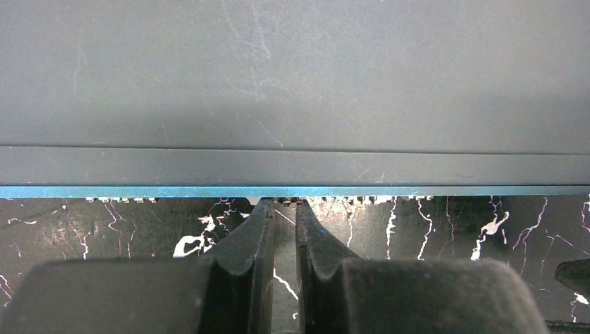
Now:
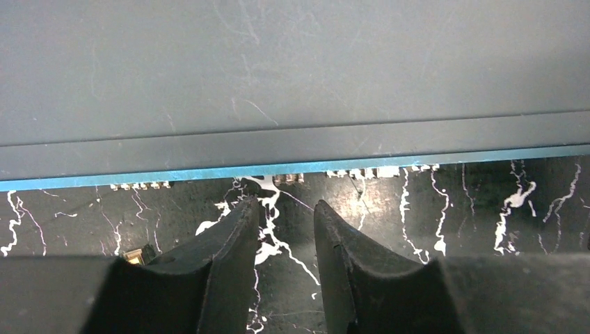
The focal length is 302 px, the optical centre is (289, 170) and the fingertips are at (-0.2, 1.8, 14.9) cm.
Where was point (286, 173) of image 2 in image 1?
[285, 197]
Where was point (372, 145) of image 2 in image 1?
[375, 173]
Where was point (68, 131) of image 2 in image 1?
[40, 134]
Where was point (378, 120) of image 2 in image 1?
[384, 149]
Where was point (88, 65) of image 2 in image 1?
[72, 60]
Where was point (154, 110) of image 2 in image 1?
[146, 118]
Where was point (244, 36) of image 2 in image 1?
[255, 48]
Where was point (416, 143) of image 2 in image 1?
[417, 174]
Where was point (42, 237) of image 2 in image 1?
out of view
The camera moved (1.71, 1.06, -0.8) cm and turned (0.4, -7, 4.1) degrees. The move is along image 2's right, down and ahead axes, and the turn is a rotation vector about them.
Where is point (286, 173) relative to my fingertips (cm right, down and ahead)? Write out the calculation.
Same point in image 1: (285, 197)
Lens distortion: small
Corrected for the turn = (285, 197) rotated by (-0.4, 7, -4.1) degrees = (324, 198)
Shift in x = 324 - 286 = 38 px
Pixels from centre = 324 - 289 = 35 px
Depth = (focal length * move right - pixels from centre * move ahead) / shift = (302 * 1.71 - 35 * (-0.8)) / 38 = (516.42 - (-28)) / 38 = 544.42 / 38 = 14.3 cm
Right of the camera = (x - centre x) * depth / focal length = (286 - 289) * 14.3 / 302 = -0.1 cm
Down from the camera = (y - centre y) * depth / focal length = (173 - 170) * 14.3 / 302 = 0.1 cm
From the fingertips = (right, down, depth) - fingertips = (-0.1, 0.1, 14.3) - (-0.2, 1.8, 14.9) = (0.1, -1.7, -0.6) cm
Between the fingers? maybe
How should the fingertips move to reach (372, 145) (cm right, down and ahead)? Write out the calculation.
Same point in image 1: (375, 173)
Lens distortion: small
Corrected for the turn = (375, 173) rotated by (-0.4, 7, -4.1) degrees = (417, 168)
Shift in x = 417 - 372 = 45 px
Pixels from centre = 417 - 289 = 128 px
Depth = (focal length * move right - pixels from centre * move ahead) / shift = (302 * 1.71 - 128 * (-0.8)) / 45 = (516.42 - (-102.4)) / 45 = 618.82 / 45 = 13.8 cm
Right of the camera = (x - centre x) * depth / focal length = (372 - 289) * 13.8 / 302 = 3.8 cm
Down from the camera = (y - centre y) * depth / focal length = (145 - 170) * 13.8 / 302 = -1.1 cm
From the fingertips = (right, down, depth) - fingertips = (3.8, -1.1, 13.8) - (-0.2, 1.8, 14.9) = (4.0, -2.9, -1.1) cm
Between the fingers? no
